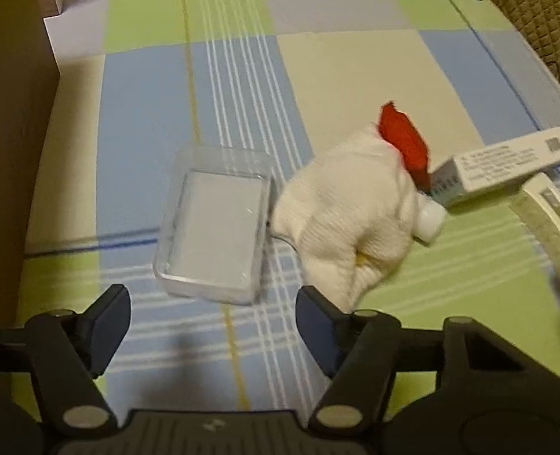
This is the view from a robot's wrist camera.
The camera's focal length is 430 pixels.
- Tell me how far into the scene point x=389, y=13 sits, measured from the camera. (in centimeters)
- 38 cm
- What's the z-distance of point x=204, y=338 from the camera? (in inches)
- 9 in
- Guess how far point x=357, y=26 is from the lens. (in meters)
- 0.36 m
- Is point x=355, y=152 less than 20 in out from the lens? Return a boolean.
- true
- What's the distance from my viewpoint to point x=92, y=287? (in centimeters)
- 22 cm
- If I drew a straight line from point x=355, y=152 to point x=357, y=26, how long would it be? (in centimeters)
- 19 cm
